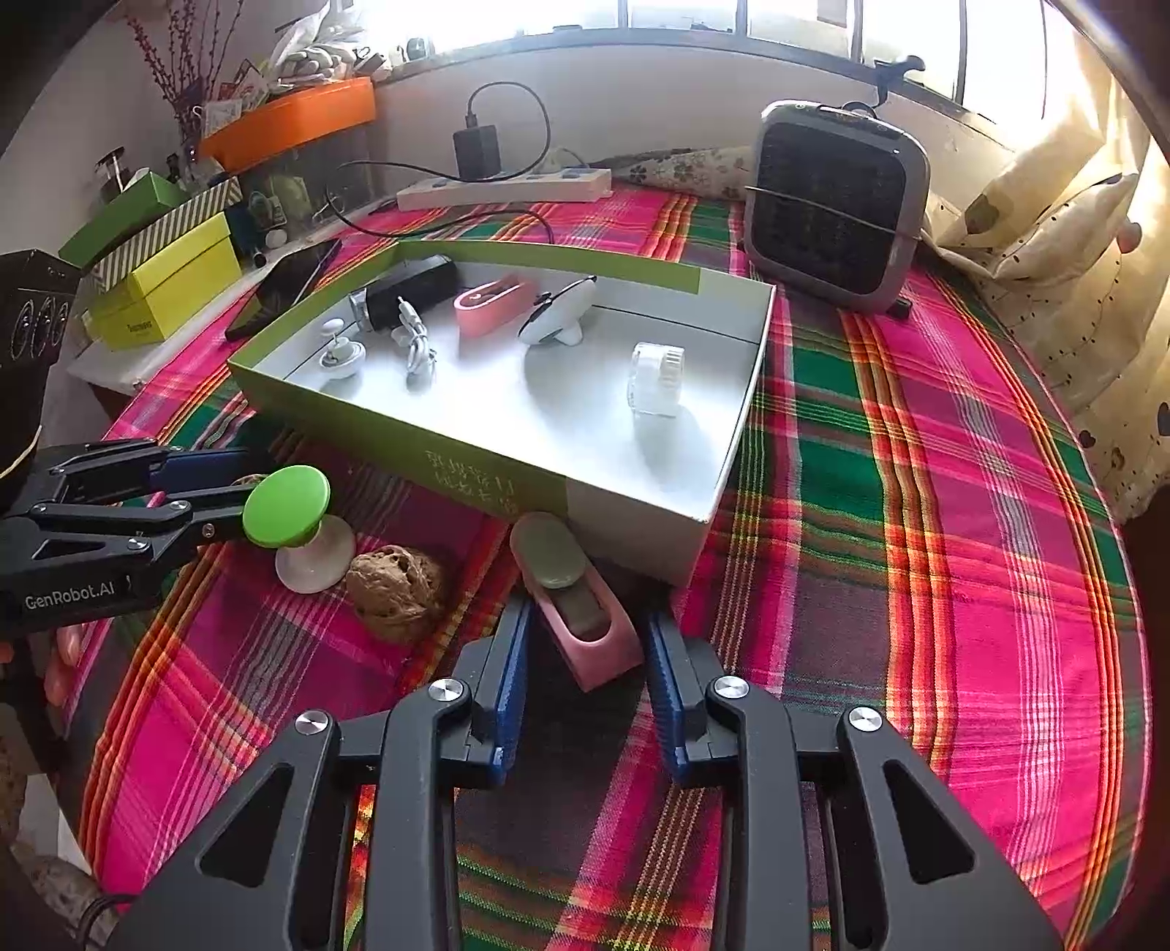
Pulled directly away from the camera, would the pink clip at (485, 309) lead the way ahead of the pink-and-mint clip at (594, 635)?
yes
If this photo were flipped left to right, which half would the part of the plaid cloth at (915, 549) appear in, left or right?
left
